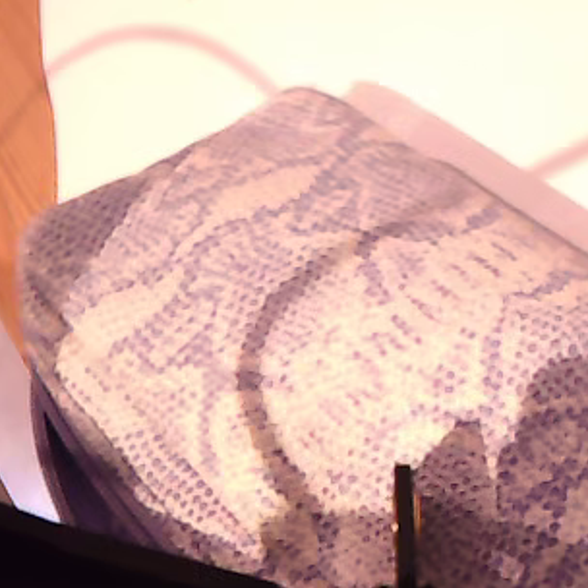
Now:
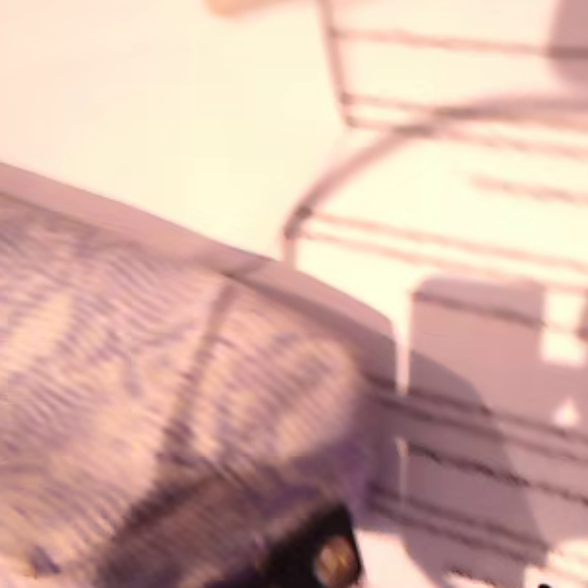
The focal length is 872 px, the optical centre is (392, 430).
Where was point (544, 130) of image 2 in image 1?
out of view
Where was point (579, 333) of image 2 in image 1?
out of view
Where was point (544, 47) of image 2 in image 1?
out of view
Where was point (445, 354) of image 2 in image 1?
out of view
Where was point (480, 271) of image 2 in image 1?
out of view
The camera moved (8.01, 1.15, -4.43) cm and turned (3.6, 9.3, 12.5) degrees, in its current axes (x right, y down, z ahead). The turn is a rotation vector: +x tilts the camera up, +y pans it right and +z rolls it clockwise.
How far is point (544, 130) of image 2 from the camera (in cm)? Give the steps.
In image 1: out of view, so can't triangulate
Estimated depth ~ 16.8 cm
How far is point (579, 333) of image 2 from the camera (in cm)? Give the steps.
In image 1: out of view, so can't triangulate
Estimated depth ~ 17.3 cm
